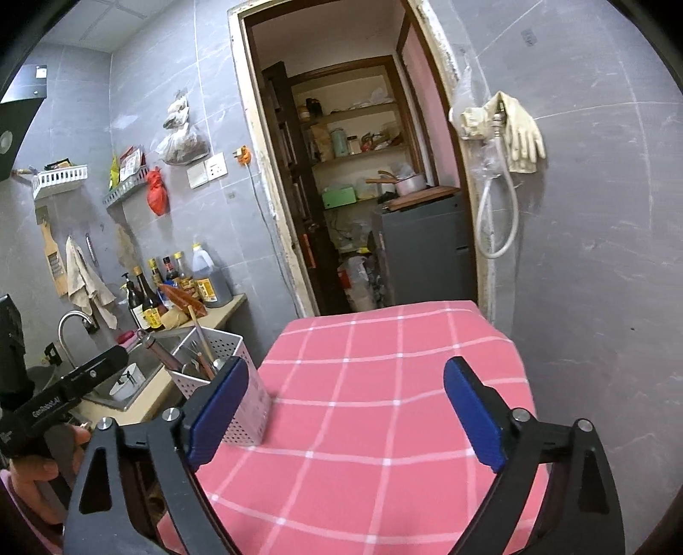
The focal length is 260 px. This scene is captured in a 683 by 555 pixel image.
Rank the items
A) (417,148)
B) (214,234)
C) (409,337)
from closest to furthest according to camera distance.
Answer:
(409,337), (214,234), (417,148)

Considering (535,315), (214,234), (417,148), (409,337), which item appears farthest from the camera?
(417,148)

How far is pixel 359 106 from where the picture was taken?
5.691 ft

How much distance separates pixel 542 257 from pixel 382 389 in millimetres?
671

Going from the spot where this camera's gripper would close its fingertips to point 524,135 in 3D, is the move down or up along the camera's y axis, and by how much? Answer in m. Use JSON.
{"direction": "up", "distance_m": 0.435}

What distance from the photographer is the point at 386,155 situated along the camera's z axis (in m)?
1.952

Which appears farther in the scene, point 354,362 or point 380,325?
point 380,325

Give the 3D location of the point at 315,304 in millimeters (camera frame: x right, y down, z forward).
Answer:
(-110, 66, 1052)

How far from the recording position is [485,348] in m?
0.390

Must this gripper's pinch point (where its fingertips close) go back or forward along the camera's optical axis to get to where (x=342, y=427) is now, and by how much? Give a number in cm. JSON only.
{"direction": "forward", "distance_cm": 21.1}

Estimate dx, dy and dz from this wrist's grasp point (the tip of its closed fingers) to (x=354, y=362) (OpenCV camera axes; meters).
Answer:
(0.021, 0.102, 0.345)

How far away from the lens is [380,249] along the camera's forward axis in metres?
1.524

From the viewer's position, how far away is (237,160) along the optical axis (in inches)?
30.95

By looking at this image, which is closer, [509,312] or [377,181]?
[509,312]

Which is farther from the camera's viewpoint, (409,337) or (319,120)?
(319,120)

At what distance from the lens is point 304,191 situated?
1.606 m

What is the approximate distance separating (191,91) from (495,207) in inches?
48.34

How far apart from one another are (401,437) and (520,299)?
84.2 centimetres

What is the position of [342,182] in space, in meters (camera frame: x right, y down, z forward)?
(-0.002, -0.870, 2.048)

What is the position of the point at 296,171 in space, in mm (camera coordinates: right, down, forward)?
(-294, -745, 1555)

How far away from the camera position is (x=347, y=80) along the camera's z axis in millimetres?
1710

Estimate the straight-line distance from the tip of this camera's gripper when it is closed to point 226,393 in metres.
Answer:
0.062

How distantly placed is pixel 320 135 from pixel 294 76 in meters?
0.587

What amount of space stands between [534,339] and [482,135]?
2.376 ft

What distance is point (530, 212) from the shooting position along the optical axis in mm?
659

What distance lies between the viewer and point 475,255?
940mm

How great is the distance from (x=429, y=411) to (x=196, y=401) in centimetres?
32.3
